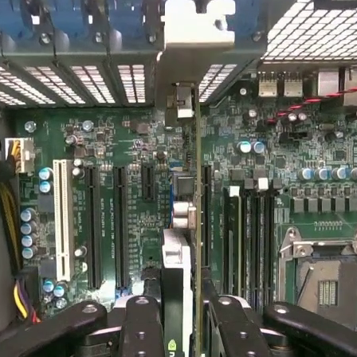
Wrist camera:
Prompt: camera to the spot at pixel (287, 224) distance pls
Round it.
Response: 9 inches

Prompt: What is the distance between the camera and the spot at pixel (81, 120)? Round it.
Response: 9 inches

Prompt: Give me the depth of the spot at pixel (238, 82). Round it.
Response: 9 inches

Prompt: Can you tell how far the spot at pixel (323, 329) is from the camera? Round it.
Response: 4 inches

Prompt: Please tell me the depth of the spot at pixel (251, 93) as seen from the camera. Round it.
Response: 9 inches

